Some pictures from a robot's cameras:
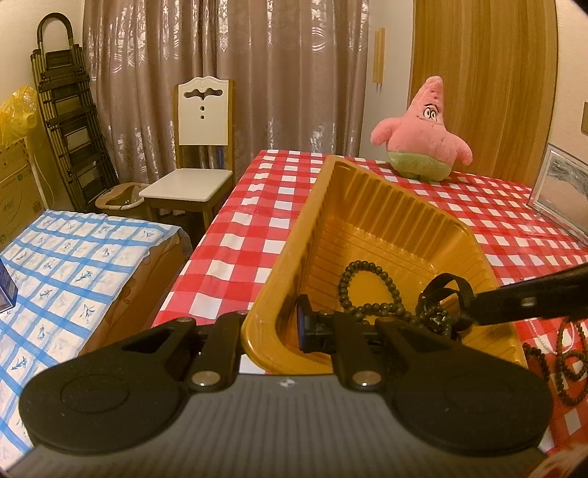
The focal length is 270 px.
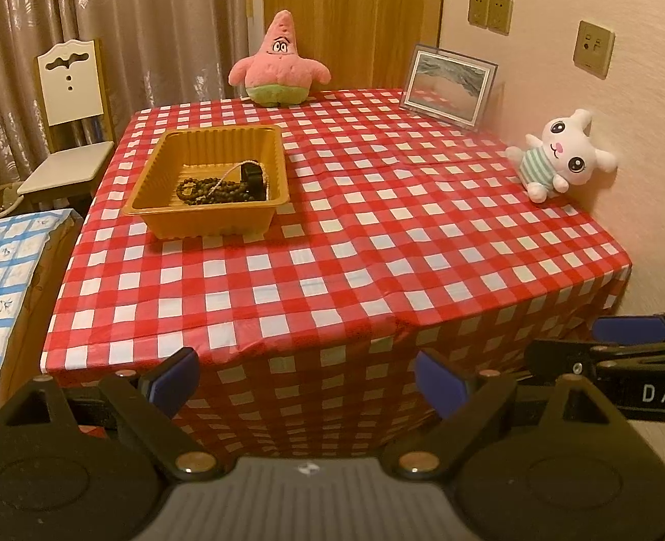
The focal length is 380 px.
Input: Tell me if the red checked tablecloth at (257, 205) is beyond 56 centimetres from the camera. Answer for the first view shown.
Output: no
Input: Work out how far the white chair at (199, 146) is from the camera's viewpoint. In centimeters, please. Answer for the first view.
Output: about 153.5 centimetres
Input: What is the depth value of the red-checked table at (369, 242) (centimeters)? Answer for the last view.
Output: about 50.5 centimetres
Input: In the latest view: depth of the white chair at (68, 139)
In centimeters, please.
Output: about 152.5 centimetres
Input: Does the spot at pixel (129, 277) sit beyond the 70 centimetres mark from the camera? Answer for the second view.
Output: no
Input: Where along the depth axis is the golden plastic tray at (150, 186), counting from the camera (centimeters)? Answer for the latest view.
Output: about 49.4 centimetres
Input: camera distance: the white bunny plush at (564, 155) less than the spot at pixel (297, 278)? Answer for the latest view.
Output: no
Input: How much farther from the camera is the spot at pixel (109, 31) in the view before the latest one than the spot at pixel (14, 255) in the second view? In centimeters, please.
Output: 33.4 centimetres
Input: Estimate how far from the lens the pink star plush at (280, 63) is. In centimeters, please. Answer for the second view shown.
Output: about 80.0 centimetres
